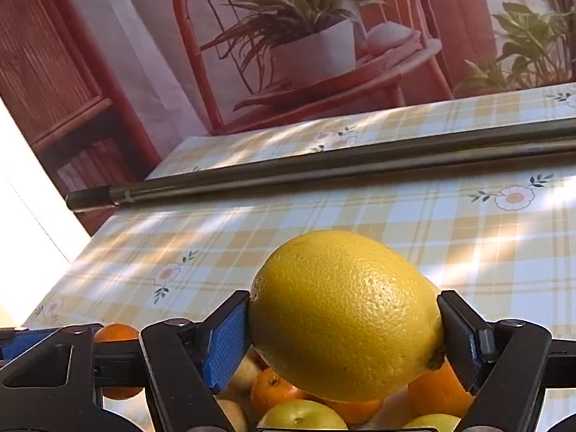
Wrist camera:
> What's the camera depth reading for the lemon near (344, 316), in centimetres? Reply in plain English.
The estimated depth of the lemon near (344, 316) from the camera is 11.2 centimeters.
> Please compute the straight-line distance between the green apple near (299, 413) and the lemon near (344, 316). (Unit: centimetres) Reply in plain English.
Measured point to point, the green apple near (299, 413) and the lemon near (344, 316) are 12.0 centimeters apart.
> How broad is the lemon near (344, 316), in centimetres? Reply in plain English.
In reality, the lemon near (344, 316) is 5.2 centimeters wide.
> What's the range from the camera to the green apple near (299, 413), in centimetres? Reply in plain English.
Seen from the camera, the green apple near (299, 413) lies at a depth of 20.4 centimeters.
